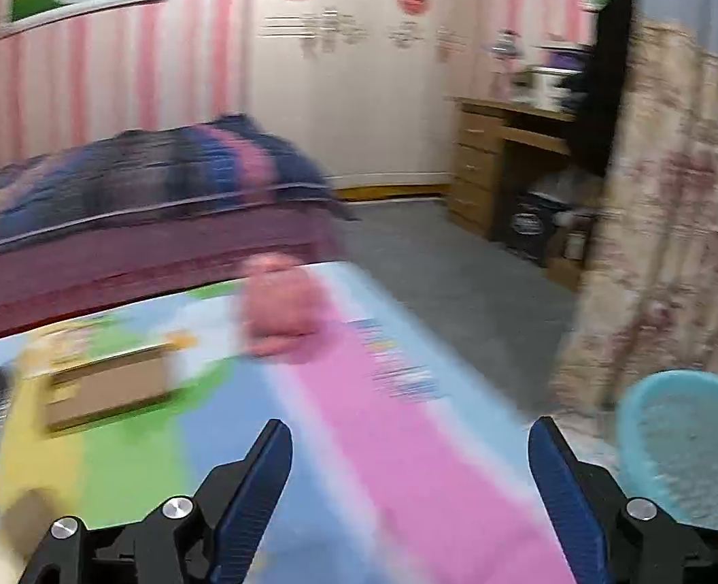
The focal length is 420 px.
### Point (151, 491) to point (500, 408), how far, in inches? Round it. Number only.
11

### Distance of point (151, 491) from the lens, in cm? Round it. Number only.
25

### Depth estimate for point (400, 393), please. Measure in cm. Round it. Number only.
35

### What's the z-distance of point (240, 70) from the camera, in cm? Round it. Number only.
262

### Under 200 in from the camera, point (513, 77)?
Yep.

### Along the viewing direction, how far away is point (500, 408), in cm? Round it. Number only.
34

